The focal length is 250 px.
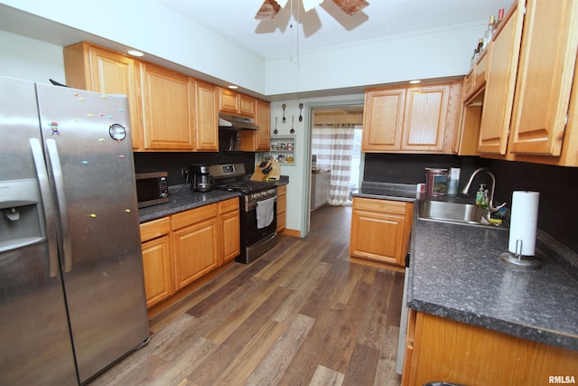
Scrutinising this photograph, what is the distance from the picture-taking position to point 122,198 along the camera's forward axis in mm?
1511

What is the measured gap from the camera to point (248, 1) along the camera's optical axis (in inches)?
77.0

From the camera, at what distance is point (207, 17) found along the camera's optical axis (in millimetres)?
2252

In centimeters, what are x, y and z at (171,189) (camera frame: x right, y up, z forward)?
(-132, 4, 278)

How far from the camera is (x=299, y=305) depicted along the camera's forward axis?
7.43ft

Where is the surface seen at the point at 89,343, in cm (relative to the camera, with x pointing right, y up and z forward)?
(-117, -88, 146)

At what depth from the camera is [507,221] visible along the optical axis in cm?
181

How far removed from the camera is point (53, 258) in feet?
4.10

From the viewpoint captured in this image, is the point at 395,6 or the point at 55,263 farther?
the point at 395,6

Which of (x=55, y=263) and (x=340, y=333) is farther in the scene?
(x=340, y=333)

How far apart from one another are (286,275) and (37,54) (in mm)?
2790

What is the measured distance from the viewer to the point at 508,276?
1.06 metres

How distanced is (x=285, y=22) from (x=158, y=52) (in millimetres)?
1162

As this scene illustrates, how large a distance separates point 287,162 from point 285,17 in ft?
6.56

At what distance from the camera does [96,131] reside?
138cm

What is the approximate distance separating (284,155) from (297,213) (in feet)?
3.08

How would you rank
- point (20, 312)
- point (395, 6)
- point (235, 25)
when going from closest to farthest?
1. point (20, 312)
2. point (395, 6)
3. point (235, 25)

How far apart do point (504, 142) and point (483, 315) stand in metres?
0.77

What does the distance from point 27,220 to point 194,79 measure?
1.91 m

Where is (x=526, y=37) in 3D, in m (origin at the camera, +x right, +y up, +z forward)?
(0.94, 0.62, 0.99)

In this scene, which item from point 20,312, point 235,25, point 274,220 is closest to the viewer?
point 20,312

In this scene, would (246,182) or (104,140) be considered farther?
(246,182)

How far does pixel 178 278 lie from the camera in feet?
7.27
